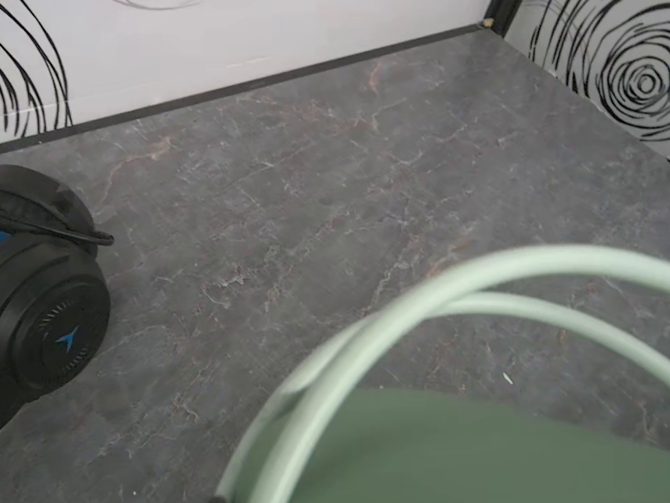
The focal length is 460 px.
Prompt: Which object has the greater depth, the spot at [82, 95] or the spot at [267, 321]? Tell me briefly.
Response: My answer is the spot at [82, 95].

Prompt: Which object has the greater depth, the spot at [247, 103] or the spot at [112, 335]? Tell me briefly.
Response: My answer is the spot at [247, 103].

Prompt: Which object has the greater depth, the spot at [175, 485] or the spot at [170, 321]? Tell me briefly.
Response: My answer is the spot at [170, 321].

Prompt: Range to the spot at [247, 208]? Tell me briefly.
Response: Around 42.6 cm.

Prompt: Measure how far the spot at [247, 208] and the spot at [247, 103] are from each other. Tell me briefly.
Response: It's about 15.3 cm.

